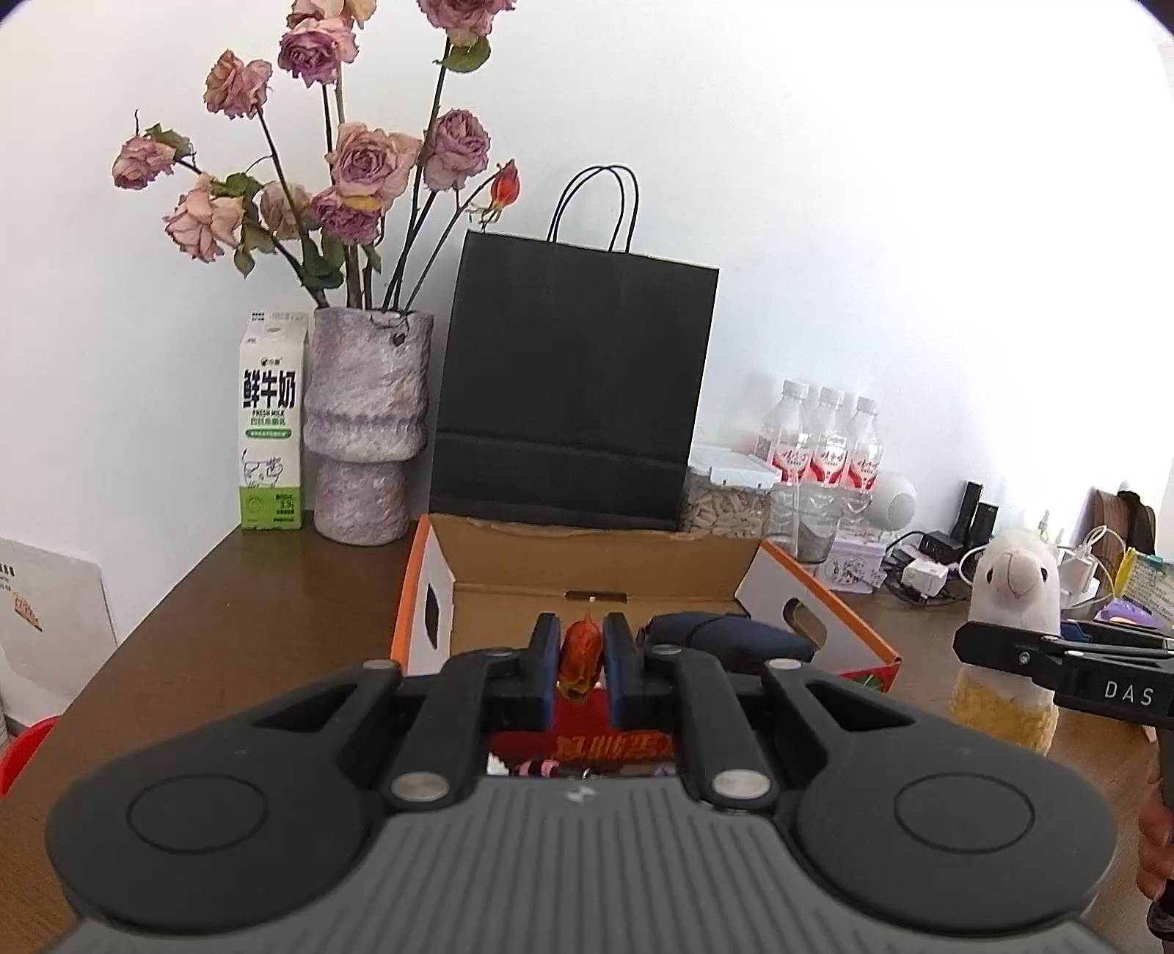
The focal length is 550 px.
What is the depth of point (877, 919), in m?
0.035
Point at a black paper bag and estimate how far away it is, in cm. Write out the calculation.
Location: (577, 352)
Opposite edges: (443, 368), (696, 404)
Size in pixels = √((696 - 443)² + (404 - 368)²) = 256 px
Physical size ≈ 24.6 cm
Distance = focal length · physical size / size in pixels = 550 · 24.6 / 256 = 52.9 cm
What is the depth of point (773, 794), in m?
0.056
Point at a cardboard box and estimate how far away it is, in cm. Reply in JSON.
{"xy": [478, 581], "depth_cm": 48.1}
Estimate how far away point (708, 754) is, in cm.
6.5
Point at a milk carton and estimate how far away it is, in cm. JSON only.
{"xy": [271, 379], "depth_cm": 48.2}
